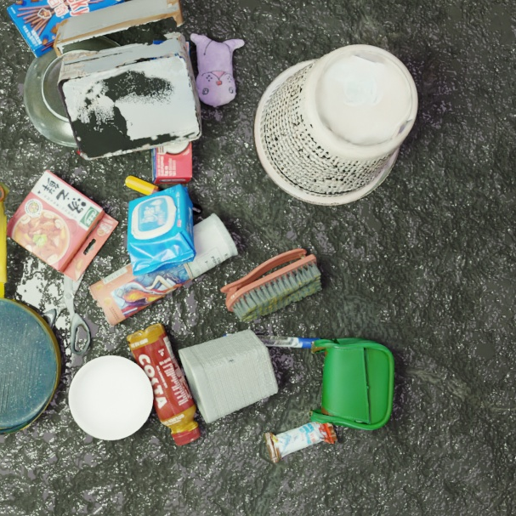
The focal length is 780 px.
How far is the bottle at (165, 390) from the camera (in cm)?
113.6
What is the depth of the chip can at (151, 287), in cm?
113.8
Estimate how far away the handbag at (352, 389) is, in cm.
113.8
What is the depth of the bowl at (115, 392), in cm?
112.9
